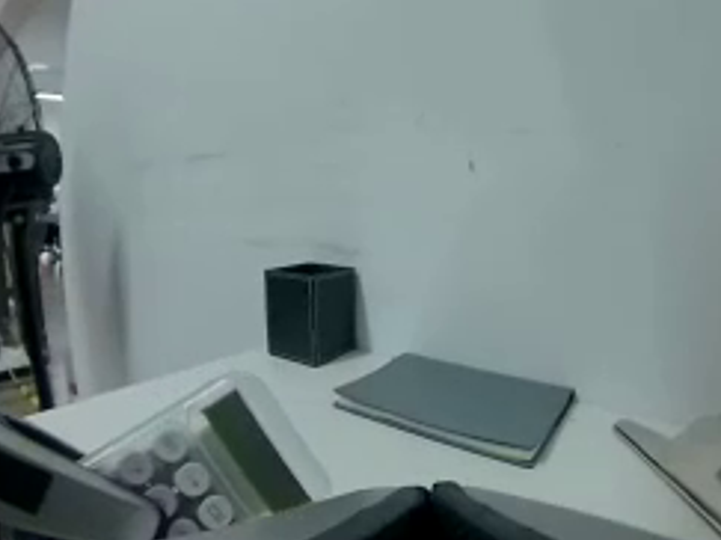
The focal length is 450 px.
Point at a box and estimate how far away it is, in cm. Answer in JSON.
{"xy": [313, 304], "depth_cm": 56.7}
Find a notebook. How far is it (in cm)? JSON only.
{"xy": [502, 419], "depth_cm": 42.2}
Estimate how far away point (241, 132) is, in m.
0.768
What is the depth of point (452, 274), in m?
0.557
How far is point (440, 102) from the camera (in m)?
0.549
